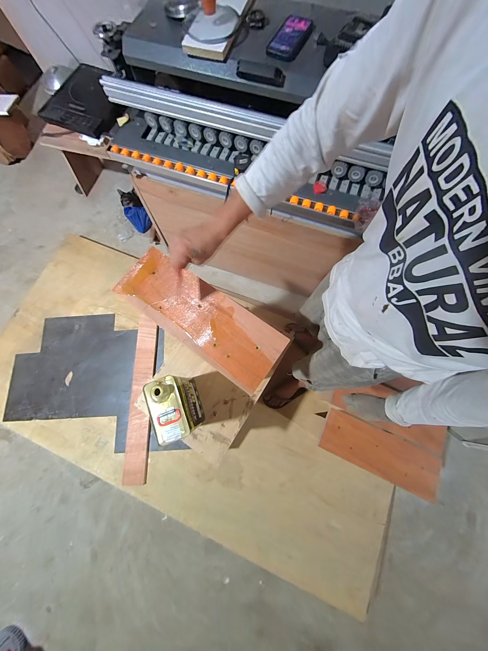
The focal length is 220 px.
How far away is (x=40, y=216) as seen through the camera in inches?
64.80

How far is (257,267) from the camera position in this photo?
1.350 meters

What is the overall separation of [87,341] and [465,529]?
2.248m

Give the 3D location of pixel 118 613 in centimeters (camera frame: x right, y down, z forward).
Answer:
(-50.5, 115.9, 89.5)

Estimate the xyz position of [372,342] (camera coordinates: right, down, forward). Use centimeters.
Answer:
(24.4, 3.2, 42.1)

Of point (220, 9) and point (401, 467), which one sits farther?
point (401, 467)

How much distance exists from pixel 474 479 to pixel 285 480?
38.92 inches

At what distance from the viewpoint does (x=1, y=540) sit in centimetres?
114.6

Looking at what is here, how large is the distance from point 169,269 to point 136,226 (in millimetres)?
1268

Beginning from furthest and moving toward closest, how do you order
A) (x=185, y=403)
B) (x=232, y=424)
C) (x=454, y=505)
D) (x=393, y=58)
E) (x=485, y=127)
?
(x=454, y=505) > (x=232, y=424) > (x=185, y=403) > (x=393, y=58) > (x=485, y=127)

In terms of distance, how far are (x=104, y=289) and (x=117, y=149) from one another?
2.814ft

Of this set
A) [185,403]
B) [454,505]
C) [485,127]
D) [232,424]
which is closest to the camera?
[485,127]

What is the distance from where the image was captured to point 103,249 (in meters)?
1.545

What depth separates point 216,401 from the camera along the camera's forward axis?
0.822 m

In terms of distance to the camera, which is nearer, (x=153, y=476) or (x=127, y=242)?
(x=153, y=476)

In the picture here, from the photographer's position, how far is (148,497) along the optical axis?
113.0 centimetres

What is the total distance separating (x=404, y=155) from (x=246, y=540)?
1.493 meters

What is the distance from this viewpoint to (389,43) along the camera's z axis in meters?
0.218

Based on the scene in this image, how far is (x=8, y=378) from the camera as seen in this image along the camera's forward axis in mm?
1285

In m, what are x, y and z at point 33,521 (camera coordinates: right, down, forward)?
(-1.116, 1.035, 1.176)

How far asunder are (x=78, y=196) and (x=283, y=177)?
203.8cm

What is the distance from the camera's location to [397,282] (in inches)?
10.76

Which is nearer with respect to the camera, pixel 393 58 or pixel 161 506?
pixel 393 58
